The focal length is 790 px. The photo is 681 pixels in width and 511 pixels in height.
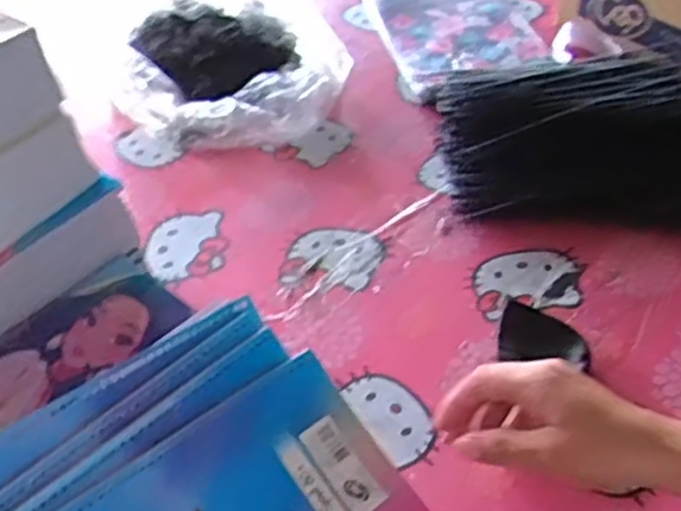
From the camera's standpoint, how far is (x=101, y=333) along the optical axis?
21.56 inches

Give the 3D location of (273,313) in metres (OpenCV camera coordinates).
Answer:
(-0.052, 0.045, 0.626)

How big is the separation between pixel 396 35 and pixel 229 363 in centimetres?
52.1

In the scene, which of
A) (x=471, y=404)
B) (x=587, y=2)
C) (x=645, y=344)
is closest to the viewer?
(x=471, y=404)

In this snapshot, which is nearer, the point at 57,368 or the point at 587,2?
the point at 57,368

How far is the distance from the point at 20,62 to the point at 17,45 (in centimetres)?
1.0

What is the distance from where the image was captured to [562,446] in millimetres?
414

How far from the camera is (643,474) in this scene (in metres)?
0.41

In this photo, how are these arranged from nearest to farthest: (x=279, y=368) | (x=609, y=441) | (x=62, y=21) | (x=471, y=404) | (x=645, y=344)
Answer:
(x=609, y=441) → (x=471, y=404) → (x=279, y=368) → (x=645, y=344) → (x=62, y=21)

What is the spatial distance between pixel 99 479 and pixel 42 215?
0.19 metres

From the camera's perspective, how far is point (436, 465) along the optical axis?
20.42 inches

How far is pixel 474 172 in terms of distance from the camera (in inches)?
26.66

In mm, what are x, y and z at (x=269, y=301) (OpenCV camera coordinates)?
(-57, 37, 635)

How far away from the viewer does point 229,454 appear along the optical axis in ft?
1.56

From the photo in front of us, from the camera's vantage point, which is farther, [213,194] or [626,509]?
[213,194]

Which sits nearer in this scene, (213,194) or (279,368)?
(279,368)

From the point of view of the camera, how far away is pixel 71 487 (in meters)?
0.45

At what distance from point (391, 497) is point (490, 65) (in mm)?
505

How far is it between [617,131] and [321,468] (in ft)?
1.28

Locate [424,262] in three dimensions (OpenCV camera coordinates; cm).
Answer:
(7.0, 0.5, 65.1)

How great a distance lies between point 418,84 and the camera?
31.86 inches

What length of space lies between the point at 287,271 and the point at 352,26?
39.0cm

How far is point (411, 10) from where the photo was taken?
92.3 centimetres
